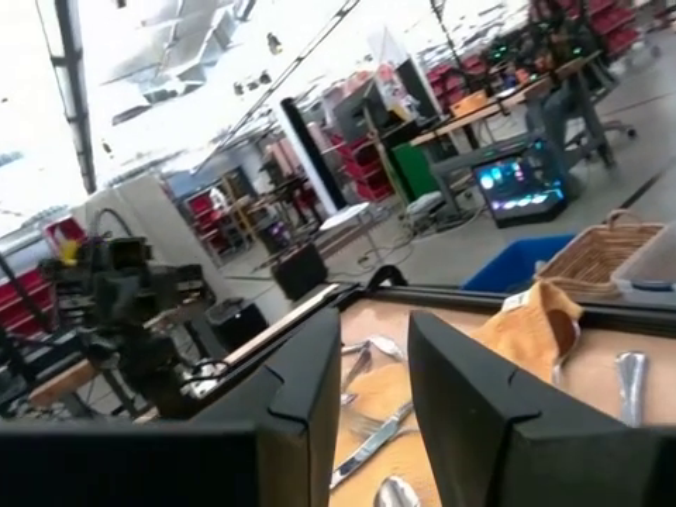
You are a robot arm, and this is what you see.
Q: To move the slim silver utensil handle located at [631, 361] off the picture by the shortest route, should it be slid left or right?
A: Right.
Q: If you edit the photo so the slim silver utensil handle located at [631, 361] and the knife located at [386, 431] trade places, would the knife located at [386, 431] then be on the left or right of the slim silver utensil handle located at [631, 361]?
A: Right.
